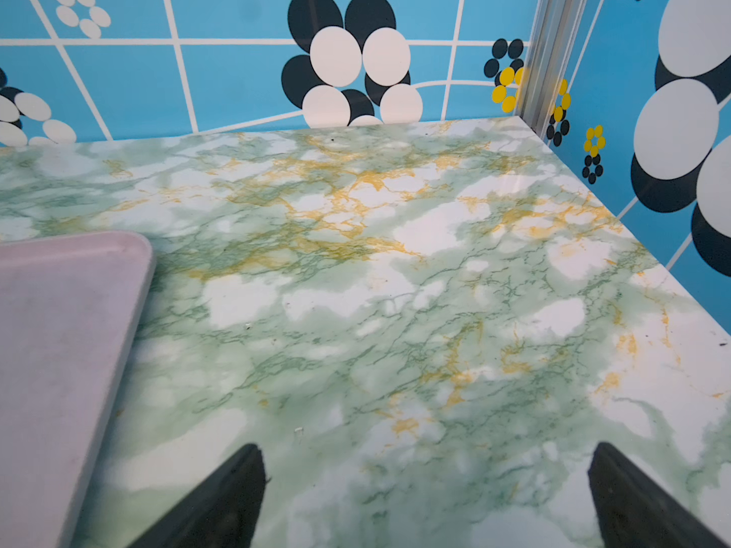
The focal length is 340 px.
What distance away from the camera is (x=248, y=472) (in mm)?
94

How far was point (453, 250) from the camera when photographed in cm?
25.2

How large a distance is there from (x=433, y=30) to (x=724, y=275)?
14.75 inches

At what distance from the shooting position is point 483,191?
0.302 meters

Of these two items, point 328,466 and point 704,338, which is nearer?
point 328,466

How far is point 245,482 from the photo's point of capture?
0.303 ft

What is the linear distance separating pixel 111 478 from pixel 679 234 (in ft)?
1.395

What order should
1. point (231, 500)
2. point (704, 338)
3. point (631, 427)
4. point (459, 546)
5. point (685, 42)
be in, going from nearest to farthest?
1. point (231, 500)
2. point (459, 546)
3. point (631, 427)
4. point (704, 338)
5. point (685, 42)

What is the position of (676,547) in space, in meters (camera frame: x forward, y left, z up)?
(0.056, -0.059, -0.049)

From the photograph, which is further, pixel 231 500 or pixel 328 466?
pixel 328 466

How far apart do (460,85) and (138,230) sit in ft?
1.261

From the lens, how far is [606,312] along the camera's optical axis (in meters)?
0.206

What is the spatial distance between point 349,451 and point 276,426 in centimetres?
3.8

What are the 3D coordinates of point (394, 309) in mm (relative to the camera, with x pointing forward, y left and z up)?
(218, -21, -21)

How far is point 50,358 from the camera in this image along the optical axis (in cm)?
20.5

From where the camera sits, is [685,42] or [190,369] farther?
[685,42]

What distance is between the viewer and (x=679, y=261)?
0.892 feet

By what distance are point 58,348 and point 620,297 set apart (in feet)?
1.121

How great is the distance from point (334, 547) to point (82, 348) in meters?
0.166

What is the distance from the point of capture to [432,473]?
15.5cm

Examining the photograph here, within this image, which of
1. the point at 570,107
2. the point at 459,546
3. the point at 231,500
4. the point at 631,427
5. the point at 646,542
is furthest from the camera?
the point at 570,107

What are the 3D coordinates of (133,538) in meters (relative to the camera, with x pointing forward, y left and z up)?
(0.148, 0.088, -0.095)

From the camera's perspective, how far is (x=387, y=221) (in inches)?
10.91
